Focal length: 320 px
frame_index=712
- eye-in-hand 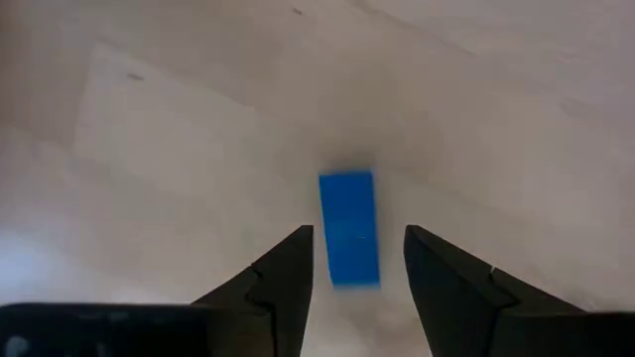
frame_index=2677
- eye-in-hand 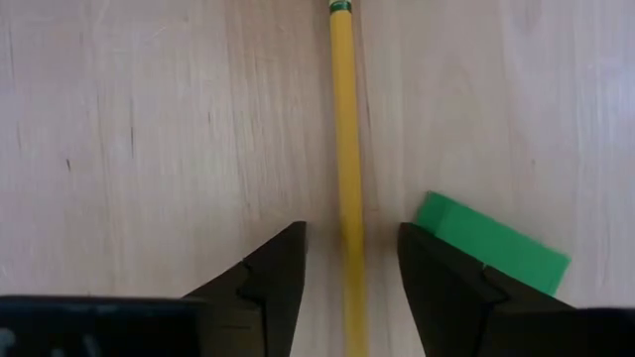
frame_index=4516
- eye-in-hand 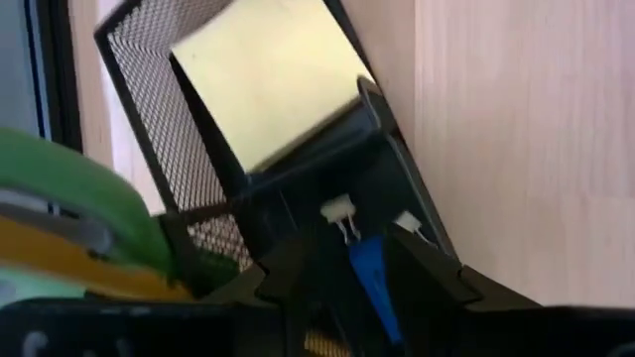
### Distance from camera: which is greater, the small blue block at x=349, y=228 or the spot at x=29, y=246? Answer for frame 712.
spot at x=29, y=246

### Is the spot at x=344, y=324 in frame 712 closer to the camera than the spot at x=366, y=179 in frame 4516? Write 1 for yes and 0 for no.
1

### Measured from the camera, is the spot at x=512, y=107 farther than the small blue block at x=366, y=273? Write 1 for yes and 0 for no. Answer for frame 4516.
0

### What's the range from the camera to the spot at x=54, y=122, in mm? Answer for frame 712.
127

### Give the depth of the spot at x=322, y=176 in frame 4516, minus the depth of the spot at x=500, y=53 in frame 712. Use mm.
61

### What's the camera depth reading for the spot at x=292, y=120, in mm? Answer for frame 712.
117

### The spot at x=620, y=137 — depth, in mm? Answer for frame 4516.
124

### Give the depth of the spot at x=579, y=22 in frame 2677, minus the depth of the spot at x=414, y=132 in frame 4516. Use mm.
-49

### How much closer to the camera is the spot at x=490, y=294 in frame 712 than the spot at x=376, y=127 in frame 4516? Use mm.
76

